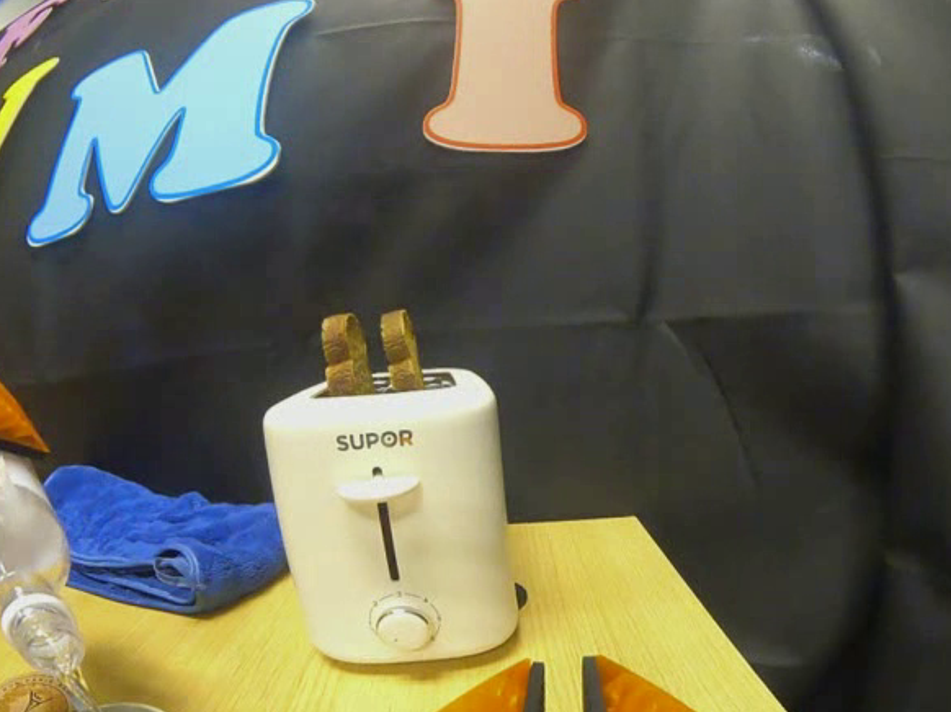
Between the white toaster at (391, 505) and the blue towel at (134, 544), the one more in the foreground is the white toaster.
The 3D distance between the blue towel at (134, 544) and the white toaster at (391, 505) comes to 11.2 in.
